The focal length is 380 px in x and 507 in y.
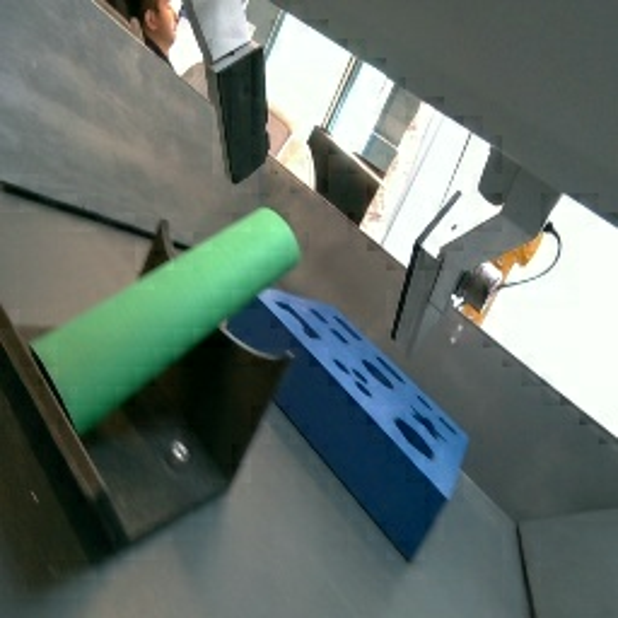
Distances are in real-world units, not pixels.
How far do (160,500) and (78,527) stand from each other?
0.036 m

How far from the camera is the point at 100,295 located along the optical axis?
300mm

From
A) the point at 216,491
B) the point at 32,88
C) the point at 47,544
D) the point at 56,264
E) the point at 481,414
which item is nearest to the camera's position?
the point at 47,544

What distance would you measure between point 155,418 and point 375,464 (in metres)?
0.173

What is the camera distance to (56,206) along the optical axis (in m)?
0.370

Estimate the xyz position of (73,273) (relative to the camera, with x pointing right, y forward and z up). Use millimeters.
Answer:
(-184, 300, 21)

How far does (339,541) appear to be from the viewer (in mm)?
256

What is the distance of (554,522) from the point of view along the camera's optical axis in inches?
18.97

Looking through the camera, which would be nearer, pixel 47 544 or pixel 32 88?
pixel 47 544

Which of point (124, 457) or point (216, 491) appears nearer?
point (124, 457)

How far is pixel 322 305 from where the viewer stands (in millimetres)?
524

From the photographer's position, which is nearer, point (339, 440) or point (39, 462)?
point (39, 462)

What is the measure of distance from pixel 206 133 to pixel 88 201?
0.825 feet

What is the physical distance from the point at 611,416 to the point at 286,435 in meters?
0.762

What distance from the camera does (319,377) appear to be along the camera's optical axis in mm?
330

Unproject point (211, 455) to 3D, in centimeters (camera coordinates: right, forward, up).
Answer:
(-5.5, 22.7, -6.6)

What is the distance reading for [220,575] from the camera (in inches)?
7.15

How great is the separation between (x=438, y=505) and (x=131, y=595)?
21.6cm

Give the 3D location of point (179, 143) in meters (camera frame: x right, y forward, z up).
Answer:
(-0.175, 0.537, 0.178)

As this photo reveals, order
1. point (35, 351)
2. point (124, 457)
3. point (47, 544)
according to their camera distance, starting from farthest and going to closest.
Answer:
point (124, 457)
point (35, 351)
point (47, 544)

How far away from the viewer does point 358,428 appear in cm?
31.2

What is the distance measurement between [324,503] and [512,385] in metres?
0.394

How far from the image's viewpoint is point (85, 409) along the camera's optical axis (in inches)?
6.53
